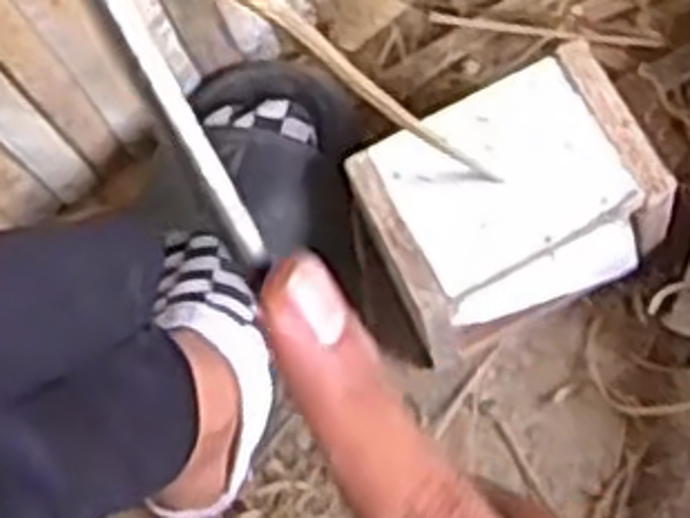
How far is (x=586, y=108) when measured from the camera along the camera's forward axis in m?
0.780

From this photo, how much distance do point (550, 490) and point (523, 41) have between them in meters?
0.292

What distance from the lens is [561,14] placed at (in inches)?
35.71

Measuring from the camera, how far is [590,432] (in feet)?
2.744

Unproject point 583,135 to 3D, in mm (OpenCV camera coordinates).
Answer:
(135, -70, 776)

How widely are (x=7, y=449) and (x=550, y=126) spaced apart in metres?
0.388

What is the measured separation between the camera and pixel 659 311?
2.672 ft

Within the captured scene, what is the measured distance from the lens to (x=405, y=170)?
77.7 cm

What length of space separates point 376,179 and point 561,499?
0.226 m

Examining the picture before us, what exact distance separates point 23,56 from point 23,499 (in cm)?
30.7

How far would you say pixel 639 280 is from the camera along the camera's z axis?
847 millimetres

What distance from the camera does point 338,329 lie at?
22.1cm

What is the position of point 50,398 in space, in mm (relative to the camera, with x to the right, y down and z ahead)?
(-113, 54, 552)

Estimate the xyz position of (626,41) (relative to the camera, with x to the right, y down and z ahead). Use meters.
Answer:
(0.185, -0.143, 0.901)

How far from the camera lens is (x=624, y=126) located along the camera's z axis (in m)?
0.771

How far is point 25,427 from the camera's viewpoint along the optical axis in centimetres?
52.9
